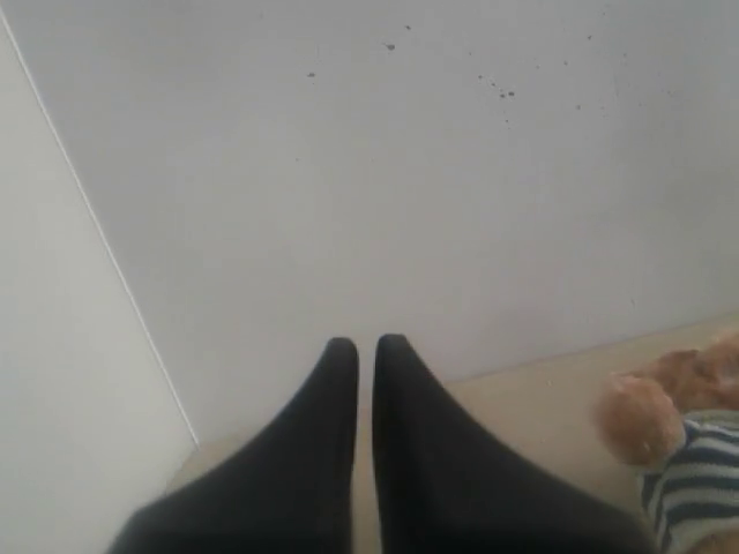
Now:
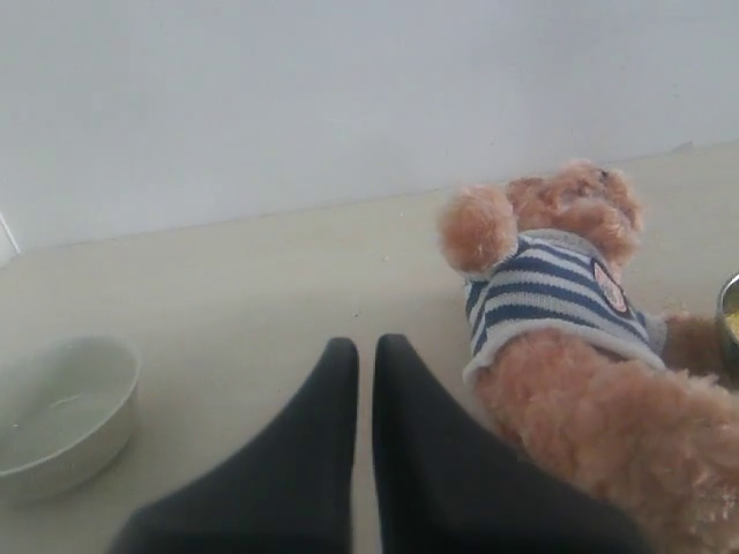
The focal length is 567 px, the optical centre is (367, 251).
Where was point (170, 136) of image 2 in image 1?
[323, 329]
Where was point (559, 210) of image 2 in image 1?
[722, 387]
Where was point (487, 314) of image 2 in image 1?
[668, 513]
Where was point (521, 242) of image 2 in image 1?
[688, 429]
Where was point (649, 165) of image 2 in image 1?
out of view
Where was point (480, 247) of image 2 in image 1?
[646, 444]
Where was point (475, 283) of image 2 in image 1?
[647, 476]
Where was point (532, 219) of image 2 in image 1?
[695, 399]
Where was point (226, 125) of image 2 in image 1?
[370, 313]
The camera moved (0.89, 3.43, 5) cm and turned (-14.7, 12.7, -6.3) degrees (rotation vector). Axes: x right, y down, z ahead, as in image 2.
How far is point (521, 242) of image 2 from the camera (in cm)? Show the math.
Same point in image 1: (688, 429)
Lens distortion: small
Corrected for the turn = (688, 429) rotated by (14.7, -12.7, 6.3) degrees = (517, 292)
Parallax in y = 292 - 242 = 50 px
Pixels from centre = 292 - 251 = 41 px
Depth = (focal length * move down - pixels from centre * move ahead) / parallax = (567 * 3.43 - 41 * 5) / 50 = (1944.81 - 205) / 50 = 1739.81 / 50 = 34.8 cm
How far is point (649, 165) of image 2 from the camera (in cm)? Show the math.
Same point in image 1: out of view, so can't triangulate
Depth by eye: about 70.4 cm
